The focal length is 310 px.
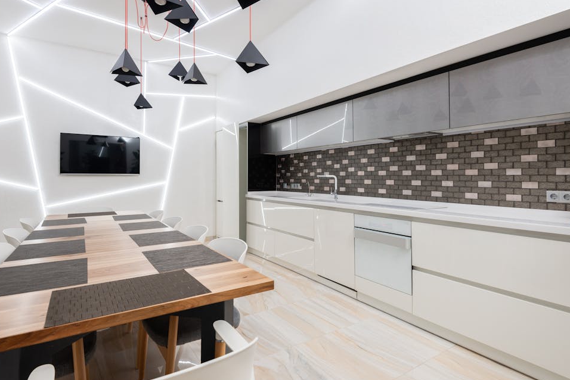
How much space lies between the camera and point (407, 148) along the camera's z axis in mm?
3115

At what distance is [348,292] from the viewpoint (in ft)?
10.0

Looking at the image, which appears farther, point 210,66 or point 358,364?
point 210,66

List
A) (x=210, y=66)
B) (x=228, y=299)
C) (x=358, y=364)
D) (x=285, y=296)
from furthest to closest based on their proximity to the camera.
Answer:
1. (x=210, y=66)
2. (x=285, y=296)
3. (x=358, y=364)
4. (x=228, y=299)

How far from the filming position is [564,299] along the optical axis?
67.2 inches

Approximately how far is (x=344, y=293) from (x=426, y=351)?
41.5 inches

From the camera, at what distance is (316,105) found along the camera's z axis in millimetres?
3737

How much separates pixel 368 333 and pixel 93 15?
4410 mm

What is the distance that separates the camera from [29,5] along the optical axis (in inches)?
131

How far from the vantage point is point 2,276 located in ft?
4.31

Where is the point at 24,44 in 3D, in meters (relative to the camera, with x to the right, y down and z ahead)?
(-3.53, -1.97, 4.10)

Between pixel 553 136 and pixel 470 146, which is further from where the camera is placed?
pixel 470 146

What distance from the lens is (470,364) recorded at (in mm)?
1993

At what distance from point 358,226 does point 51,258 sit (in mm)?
2295

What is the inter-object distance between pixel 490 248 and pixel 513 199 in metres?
0.61

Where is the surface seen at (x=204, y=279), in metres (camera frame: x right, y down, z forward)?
(-0.33, 0.36, 1.28)

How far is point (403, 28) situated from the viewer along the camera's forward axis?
7.96 feet

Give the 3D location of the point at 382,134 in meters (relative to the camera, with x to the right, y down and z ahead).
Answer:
(0.91, -0.53, 2.94)

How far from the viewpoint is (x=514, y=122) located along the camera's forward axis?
2191 millimetres

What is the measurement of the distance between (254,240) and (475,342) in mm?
3050

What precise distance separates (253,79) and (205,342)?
13.1 ft

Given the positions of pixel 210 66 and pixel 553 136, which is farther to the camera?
pixel 210 66

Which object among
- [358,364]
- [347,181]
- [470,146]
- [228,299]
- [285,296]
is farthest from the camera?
[347,181]
